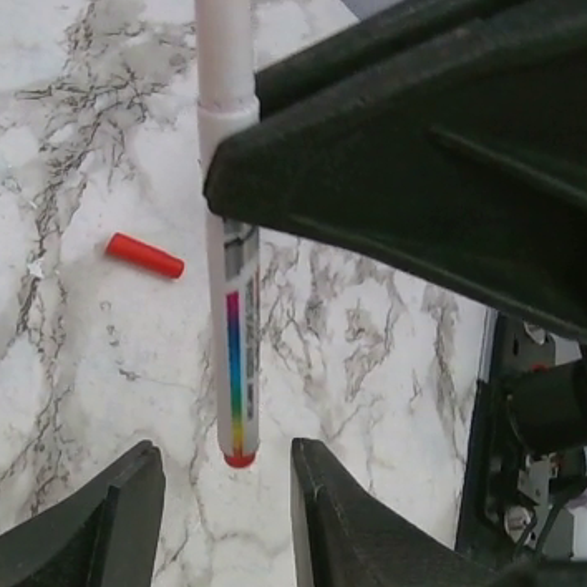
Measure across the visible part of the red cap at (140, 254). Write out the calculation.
Real size ≈ 4.0 cm
Endpoints: (110, 242), (182, 271)
Apparent size = √((182 - 110)² + (271 - 242)²) = 78 px
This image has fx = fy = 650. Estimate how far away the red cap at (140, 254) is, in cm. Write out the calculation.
Depth = focal length × real size / apparent size = 650 × 4.0 / 78 = 33.3 cm
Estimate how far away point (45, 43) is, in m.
0.345
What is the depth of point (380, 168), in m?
0.104
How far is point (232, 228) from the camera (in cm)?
11.2
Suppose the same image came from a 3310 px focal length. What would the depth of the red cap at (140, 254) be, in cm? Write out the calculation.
Depth = focal length × real size / apparent size = 3310 × 4.0 / 78 = 169.7 cm
